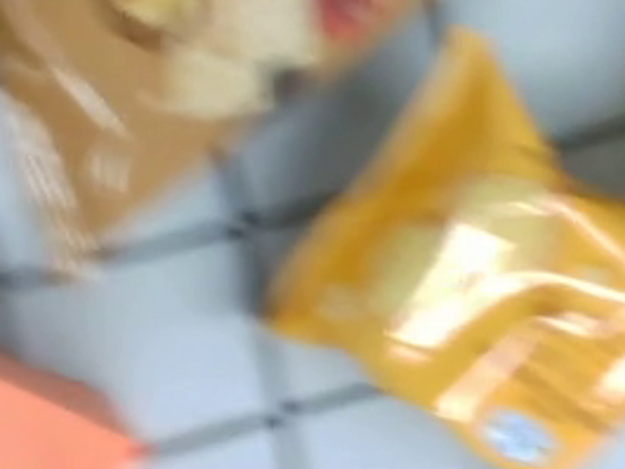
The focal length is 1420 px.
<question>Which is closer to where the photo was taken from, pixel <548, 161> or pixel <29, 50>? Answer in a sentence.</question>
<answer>That's pixel <29, 50>.</answer>
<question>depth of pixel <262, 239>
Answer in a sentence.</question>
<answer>I'd say 29.3 cm.</answer>
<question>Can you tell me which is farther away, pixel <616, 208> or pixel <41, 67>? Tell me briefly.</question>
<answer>Pixel <616, 208>, by depth.</answer>
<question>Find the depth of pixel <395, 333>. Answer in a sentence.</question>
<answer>It's about 26.9 cm away.</answer>
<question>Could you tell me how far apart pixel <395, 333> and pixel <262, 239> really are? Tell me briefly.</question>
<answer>About 3.9 cm apart.</answer>
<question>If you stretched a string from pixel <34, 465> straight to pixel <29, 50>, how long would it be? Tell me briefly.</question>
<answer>Approximately 7.1 cm.</answer>
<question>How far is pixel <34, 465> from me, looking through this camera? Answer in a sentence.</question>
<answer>Pixel <34, 465> sits about 24.8 cm away.</answer>
